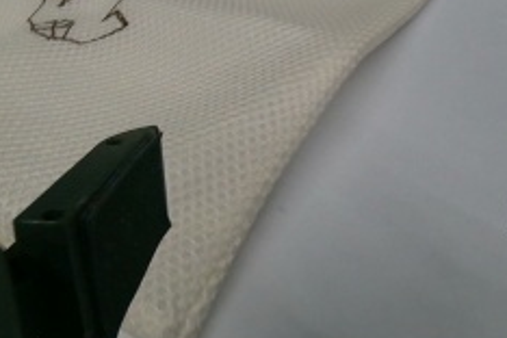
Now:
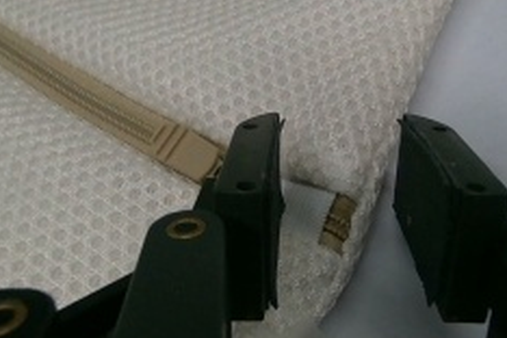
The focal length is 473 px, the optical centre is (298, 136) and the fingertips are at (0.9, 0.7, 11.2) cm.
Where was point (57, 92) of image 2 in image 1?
[156, 306]
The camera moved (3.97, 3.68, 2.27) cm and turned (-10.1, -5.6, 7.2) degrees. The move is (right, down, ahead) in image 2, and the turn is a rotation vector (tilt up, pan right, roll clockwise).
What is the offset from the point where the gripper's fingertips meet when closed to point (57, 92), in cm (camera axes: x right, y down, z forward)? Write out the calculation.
Same point in image 1: (156, 306)
Lens distortion: small
Without the rotation = (156, 306) rotated by (10.1, 5.6, -7.2) degrees = (226, 226)
Disparity in x = 226 - 57 = 169 px
Pixels from centre = 226 - 298 = -72 px
Depth = (focal length · move right - pixels from centre · move ahead) / disparity = (473 · 3.97 - (-72) · 2.27) / 169 = (1877.81 - (-163.44)) / 169 = 2041.25 / 169 = 12.1 cm
Right of the camera = (x - centre x) · depth / focal length = (57 - 298) · 12.1 / 473 = -6.2 cm
Down from the camera = (y - centre y) · depth / focal length = (92 - 136) · 12.1 / 473 = -1.1 cm
From the fingertips = (right, down, depth) - fingertips = (-6.2, -1.1, 12.1) - (0.9, 0.7, 11.2) = (-7.1, -1.8, 0.9) cm
If I closed now, would that point be between the fingertips? no
